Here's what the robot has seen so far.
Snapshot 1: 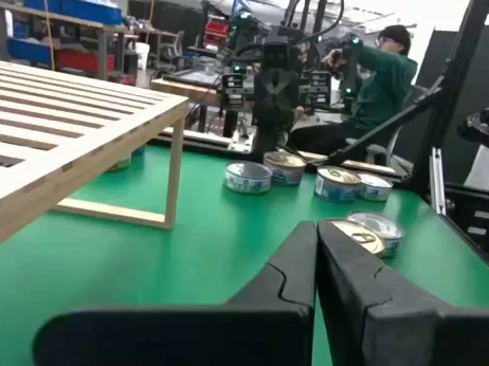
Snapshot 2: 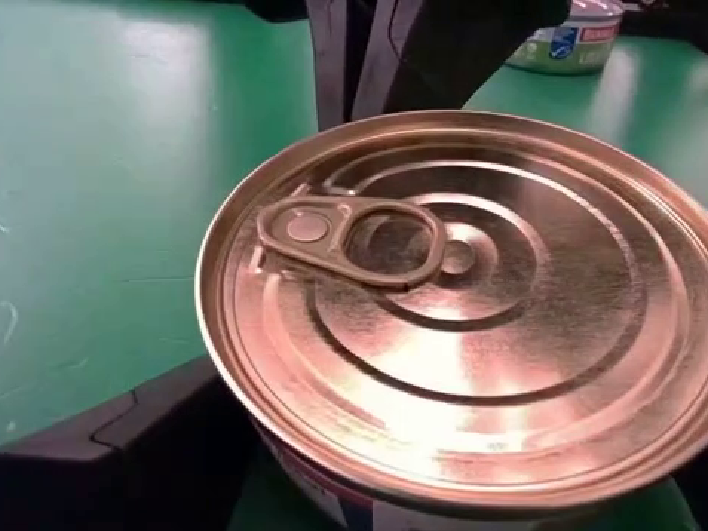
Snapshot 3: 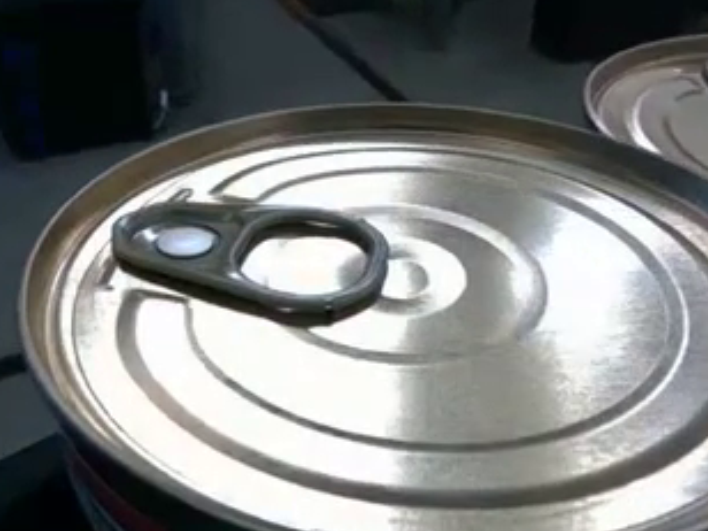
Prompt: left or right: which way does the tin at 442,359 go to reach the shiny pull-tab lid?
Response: left

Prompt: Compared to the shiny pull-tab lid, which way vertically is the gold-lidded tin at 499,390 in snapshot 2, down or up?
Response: down

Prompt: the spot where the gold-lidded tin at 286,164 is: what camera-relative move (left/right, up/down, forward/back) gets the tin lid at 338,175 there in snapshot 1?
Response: left 10cm, up 2cm, back 0cm

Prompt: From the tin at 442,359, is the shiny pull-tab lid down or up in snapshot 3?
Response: up

